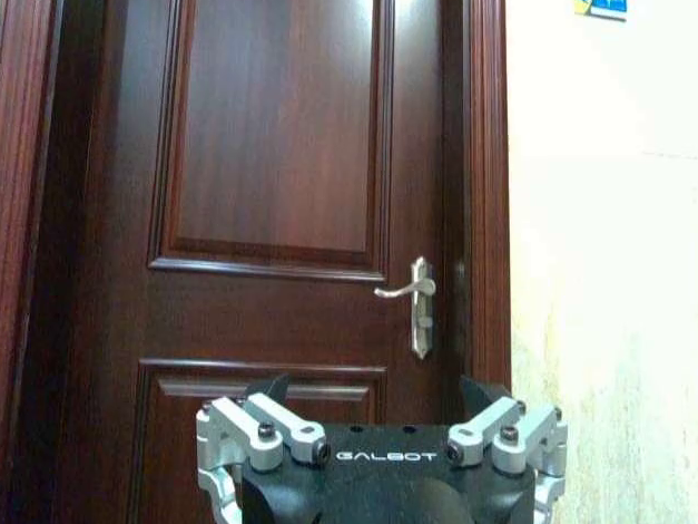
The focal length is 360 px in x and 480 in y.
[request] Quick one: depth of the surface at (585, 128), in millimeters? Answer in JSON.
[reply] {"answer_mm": 672}
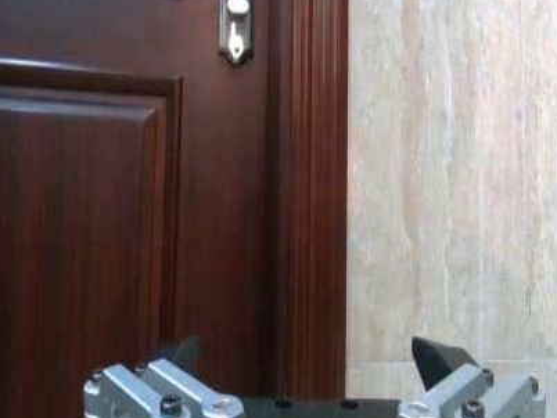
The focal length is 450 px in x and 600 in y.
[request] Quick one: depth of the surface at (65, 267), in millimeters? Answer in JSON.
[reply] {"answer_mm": 547}
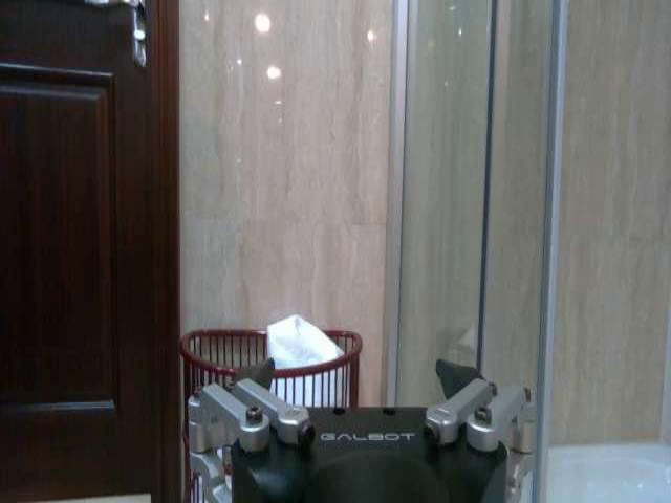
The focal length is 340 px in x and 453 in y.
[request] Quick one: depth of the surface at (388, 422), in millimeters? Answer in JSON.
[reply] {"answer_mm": 138}
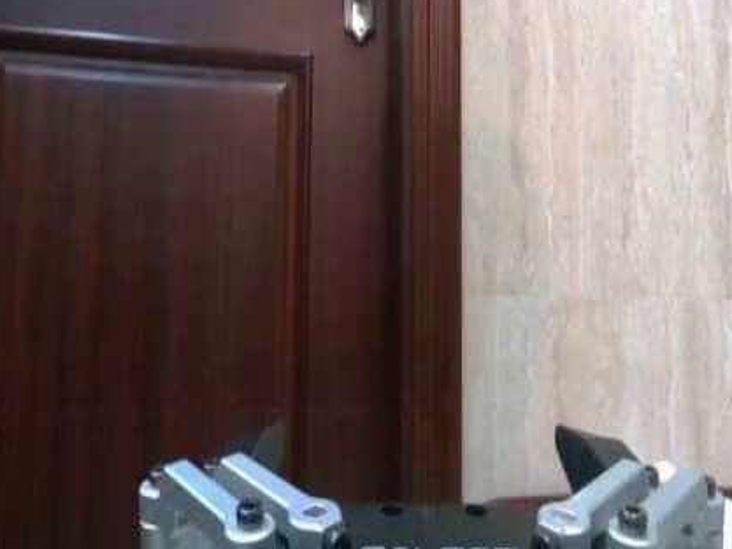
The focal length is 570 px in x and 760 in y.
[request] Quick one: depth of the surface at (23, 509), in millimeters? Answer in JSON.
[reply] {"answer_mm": 740}
